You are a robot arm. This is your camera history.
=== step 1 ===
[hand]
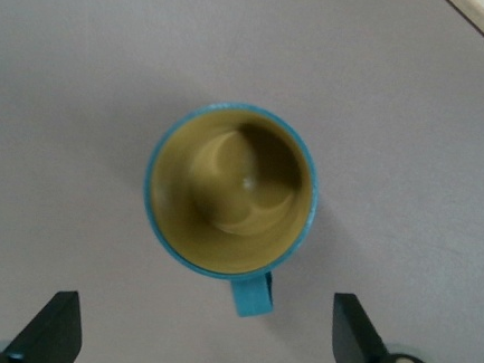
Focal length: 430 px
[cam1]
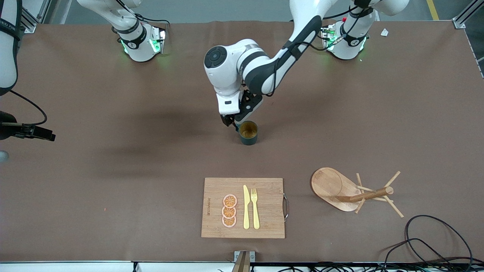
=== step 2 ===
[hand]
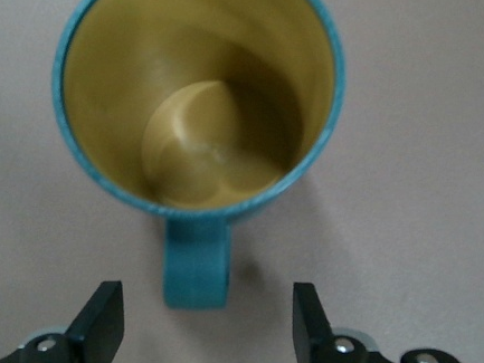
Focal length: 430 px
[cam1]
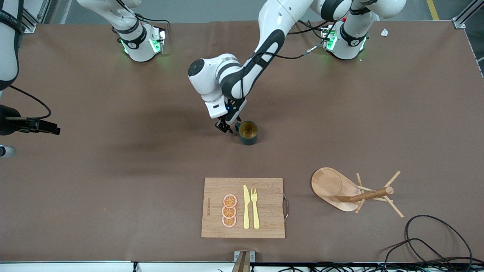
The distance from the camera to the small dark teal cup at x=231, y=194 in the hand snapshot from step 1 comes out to 300 mm.
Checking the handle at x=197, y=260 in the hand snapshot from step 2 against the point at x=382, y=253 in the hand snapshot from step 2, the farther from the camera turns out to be the point at x=382, y=253 in the hand snapshot from step 2.
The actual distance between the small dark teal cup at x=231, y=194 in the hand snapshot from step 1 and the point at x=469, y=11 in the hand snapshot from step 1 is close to 199 mm.
